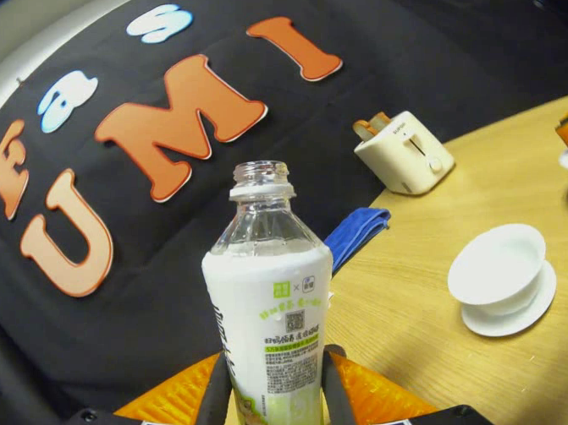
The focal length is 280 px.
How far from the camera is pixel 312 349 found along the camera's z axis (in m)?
0.105

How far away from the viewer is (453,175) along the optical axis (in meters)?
0.510

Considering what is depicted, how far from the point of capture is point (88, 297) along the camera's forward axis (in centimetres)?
56.7

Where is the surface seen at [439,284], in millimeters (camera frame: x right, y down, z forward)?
(190, 93, 278)

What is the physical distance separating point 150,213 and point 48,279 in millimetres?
403

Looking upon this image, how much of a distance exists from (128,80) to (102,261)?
0.618 metres

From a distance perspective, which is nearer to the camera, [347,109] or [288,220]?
[288,220]

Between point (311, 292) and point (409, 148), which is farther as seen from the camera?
point (409, 148)

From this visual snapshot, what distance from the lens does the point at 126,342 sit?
22.51 inches

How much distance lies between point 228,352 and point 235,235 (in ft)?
0.206

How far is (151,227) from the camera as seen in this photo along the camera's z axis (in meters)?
0.640

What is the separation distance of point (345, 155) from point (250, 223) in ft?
2.086

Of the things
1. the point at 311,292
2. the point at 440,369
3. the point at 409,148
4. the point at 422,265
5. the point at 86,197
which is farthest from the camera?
the point at 86,197

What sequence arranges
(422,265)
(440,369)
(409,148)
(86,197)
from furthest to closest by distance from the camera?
(86,197) > (409,148) > (422,265) > (440,369)

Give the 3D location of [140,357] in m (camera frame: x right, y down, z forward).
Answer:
(-0.400, 0.451, 0.574)

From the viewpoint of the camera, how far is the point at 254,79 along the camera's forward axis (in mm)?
661

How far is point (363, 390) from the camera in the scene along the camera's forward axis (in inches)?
3.37

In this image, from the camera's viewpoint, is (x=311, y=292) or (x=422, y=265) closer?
(x=311, y=292)

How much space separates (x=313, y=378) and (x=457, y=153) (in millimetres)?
717

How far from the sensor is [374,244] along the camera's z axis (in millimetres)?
527

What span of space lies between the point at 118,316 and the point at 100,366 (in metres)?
0.208

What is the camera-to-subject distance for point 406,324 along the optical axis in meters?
0.262

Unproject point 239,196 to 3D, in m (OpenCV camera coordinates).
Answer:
(-0.019, -0.008, 0.118)
